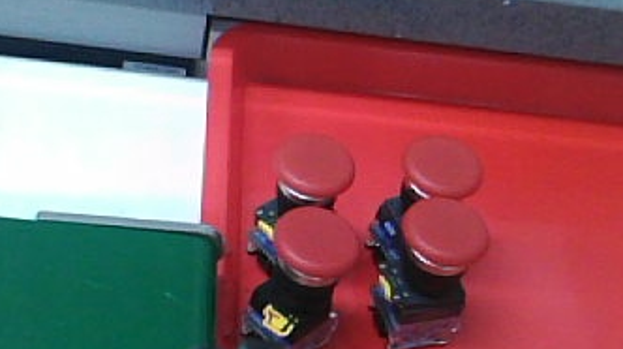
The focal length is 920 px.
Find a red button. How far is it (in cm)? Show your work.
Pixel: (318, 244)
Endpoints: (287, 214), (345, 273)
Span in the image = √((345 - 287)² + (273 - 214)²) = 83 px
Actual span ≈ 3.6 cm
Distance = focal length · actual span / span in the image = 920 · 3.6 / 83 = 39.9 cm
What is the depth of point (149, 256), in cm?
38.6
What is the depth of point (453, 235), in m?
0.404
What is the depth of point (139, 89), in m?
0.553
